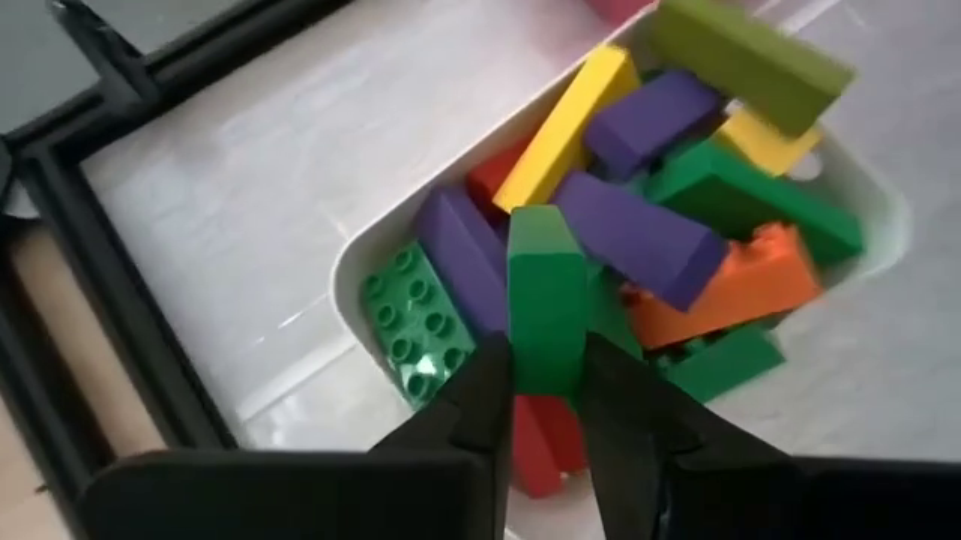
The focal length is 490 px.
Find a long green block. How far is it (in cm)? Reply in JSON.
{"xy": [545, 255], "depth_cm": 8.9}
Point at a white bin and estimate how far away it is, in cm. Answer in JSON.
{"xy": [843, 189], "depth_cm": 20.1}
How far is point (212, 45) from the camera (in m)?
0.267
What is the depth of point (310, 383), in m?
0.254
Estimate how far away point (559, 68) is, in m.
0.282
